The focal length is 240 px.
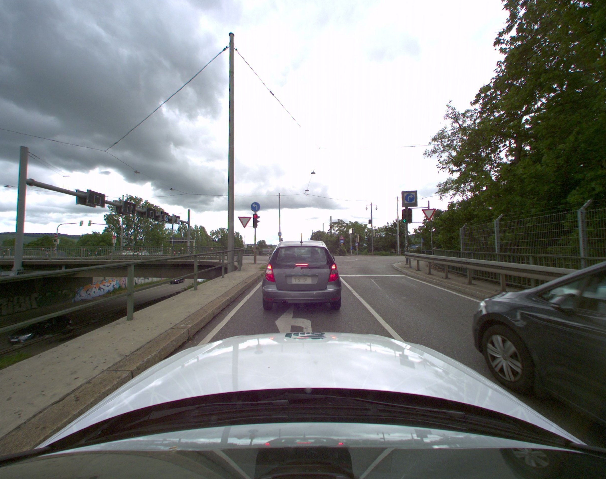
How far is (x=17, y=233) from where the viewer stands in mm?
16479

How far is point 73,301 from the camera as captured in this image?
1424 inches

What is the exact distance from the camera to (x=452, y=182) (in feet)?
63.0

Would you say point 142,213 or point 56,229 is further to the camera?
point 56,229

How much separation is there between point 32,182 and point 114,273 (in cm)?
832

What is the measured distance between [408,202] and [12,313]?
143ft

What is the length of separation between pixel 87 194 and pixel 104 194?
5.41 ft

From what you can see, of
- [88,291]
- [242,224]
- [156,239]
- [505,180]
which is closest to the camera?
[505,180]

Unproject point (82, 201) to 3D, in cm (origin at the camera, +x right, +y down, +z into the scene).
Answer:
(-1961, -333, 2172)

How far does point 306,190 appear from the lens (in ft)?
109

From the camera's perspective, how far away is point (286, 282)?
5.18 metres

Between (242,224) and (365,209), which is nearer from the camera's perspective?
(242,224)

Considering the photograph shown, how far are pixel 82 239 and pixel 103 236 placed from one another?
3.92 metres

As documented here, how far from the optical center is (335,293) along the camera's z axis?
5.16 metres

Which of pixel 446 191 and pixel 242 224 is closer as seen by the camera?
pixel 242 224

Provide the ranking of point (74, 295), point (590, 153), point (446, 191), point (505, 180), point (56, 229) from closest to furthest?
point (590, 153) < point (505, 180) < point (446, 191) < point (74, 295) < point (56, 229)

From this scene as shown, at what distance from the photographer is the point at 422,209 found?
1532 cm

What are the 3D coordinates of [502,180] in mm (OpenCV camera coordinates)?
(8270, -2392, 10129)

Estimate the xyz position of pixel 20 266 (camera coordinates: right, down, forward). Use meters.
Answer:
(-19.10, 1.83, 16.51)

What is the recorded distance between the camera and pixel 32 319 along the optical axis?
27.5 metres

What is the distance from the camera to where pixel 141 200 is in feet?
261

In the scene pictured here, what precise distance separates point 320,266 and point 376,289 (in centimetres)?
344

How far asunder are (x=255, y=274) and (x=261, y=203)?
6.36 metres
